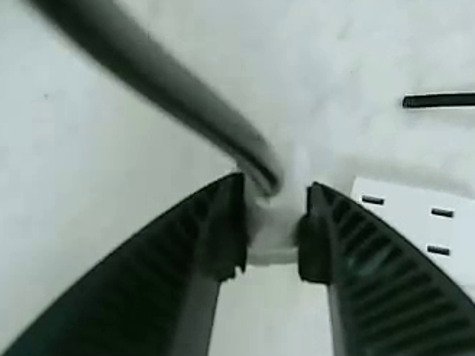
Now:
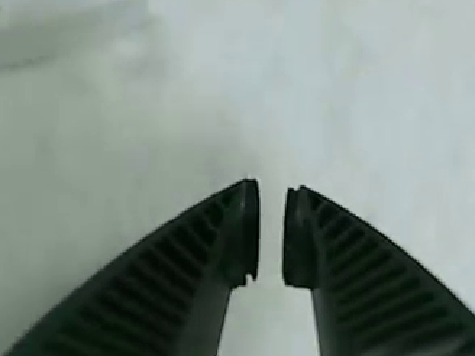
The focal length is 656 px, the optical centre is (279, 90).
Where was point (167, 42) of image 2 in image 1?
out of view
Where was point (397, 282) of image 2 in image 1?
on the gripper
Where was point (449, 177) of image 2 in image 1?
out of view
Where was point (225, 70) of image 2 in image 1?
out of view
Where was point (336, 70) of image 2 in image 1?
out of view
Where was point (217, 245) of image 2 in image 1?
on the gripper
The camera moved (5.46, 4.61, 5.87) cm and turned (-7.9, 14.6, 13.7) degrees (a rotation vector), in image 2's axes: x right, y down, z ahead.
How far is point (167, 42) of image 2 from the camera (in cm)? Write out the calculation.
In image 1: out of view, so can't triangulate
Depth ~ 16.7 cm
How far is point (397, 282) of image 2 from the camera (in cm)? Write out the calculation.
In image 1: it moves with the camera, so can't triangulate
Depth ~ 9.9 cm
